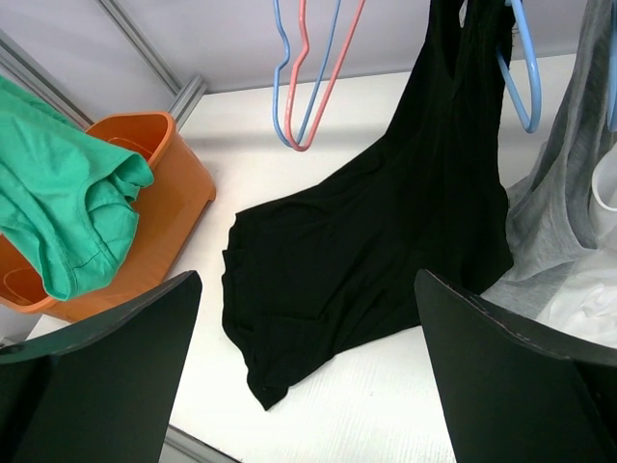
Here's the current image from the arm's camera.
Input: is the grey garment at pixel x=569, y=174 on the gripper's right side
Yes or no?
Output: Yes.
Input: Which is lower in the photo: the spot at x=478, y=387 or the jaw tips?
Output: The spot at x=478, y=387.
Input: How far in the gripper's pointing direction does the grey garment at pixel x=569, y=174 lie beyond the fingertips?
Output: Approximately 13.0 cm.
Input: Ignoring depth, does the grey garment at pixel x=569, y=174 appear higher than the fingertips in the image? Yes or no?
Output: Yes.
